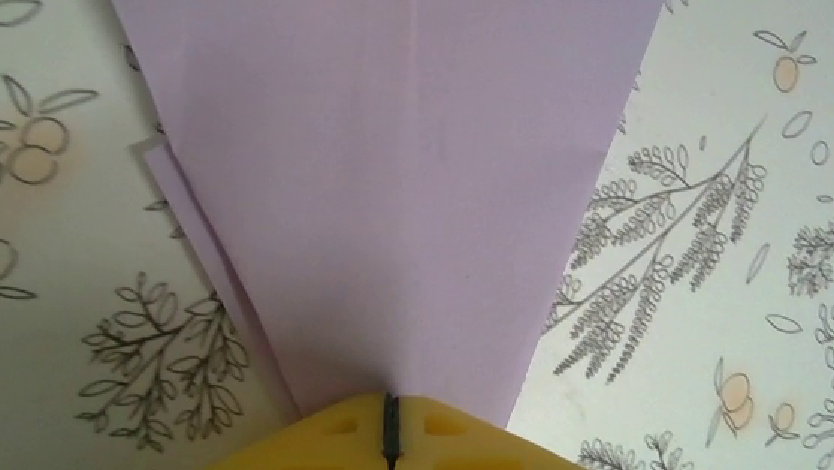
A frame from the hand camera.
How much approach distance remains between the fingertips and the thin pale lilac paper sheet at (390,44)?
0.024 m
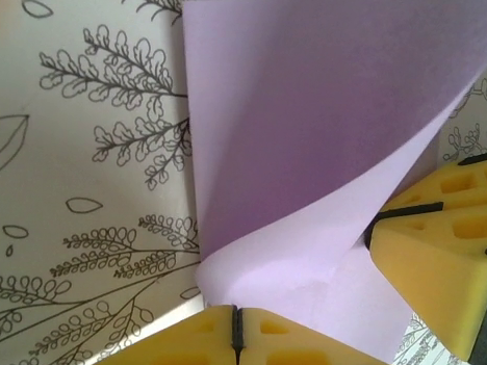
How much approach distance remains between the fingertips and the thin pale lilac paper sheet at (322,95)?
0.017 m
